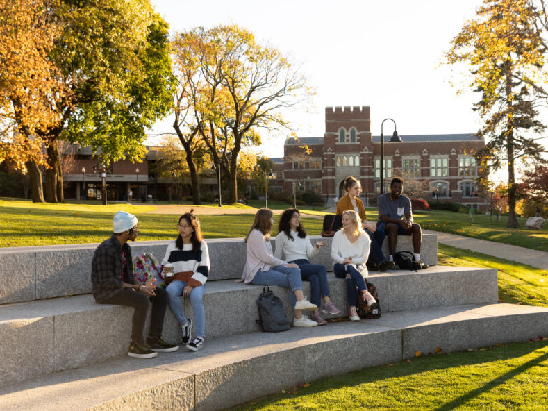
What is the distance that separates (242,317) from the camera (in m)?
6.67

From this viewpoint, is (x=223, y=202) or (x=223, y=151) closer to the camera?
(x=223, y=151)

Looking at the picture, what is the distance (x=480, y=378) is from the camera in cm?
559

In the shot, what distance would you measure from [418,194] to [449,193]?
8.21 metres

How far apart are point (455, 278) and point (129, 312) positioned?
5.26 metres

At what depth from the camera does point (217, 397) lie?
196 inches

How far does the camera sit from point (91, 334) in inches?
211

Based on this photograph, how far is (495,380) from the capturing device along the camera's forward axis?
5.49m

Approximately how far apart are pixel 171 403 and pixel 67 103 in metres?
22.4

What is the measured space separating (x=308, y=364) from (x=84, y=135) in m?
25.4

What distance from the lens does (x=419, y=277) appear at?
8.39 m

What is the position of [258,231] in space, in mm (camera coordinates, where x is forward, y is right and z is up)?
(7302, -198, -341)

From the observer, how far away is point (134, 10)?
2482cm

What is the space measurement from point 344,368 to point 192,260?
2077mm

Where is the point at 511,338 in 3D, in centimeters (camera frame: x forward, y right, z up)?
(752, 326, -183)

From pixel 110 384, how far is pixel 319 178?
74.8 metres

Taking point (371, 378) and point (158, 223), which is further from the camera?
point (158, 223)

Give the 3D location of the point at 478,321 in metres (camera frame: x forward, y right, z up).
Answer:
(7.27, 2.72, -1.53)

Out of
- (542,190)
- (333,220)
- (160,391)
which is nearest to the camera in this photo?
(160,391)

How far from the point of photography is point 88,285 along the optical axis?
662 cm

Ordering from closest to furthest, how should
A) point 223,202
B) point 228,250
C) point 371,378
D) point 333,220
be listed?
point 371,378 < point 228,250 < point 333,220 < point 223,202

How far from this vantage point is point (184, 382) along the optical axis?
15.4 feet

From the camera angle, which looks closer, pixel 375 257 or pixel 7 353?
pixel 7 353
